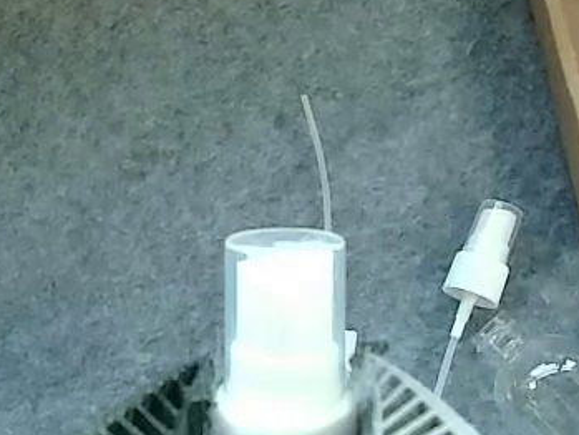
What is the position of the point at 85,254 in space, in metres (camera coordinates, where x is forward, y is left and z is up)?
(0.363, 0.100, -0.018)

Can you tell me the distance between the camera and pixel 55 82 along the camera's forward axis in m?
0.393

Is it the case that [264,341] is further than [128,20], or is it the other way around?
[128,20]

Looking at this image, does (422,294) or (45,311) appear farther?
(45,311)

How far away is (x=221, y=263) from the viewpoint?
0.345 meters

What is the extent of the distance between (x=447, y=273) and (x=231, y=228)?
3.92 inches

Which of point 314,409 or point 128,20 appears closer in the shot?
point 314,409

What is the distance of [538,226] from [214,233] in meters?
0.142

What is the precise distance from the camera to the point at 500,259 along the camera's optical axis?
30.5cm

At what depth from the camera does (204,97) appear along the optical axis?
0.371 m

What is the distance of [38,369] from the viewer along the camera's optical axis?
13.87 inches

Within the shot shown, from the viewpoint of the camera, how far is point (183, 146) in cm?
36.7

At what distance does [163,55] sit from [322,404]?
0.294m

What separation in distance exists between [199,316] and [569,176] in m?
0.170

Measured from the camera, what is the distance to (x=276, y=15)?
374 millimetres

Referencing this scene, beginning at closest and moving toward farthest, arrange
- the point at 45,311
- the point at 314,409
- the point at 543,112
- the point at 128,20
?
the point at 314,409 < the point at 543,112 < the point at 45,311 < the point at 128,20

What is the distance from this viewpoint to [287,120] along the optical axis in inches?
14.09

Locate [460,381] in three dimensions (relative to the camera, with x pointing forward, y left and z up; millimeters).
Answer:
(309, -70, -67)

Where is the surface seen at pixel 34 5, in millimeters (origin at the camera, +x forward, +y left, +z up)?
(409, 139, 115)

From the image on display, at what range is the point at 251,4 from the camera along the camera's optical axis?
0.379 metres

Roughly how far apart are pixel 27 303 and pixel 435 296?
0.645ft

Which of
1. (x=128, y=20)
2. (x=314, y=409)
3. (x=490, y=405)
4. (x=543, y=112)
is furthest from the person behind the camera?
(x=128, y=20)

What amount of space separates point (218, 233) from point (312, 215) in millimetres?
45
